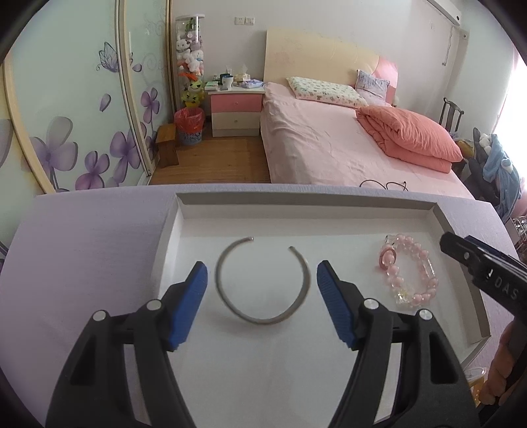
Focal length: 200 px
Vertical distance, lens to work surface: 15.7 cm
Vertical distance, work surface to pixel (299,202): 2.1 cm
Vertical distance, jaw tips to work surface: 3.6 cm
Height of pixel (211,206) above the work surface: 1.8 cm
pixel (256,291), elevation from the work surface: 0.0 cm
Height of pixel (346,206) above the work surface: 1.8 cm
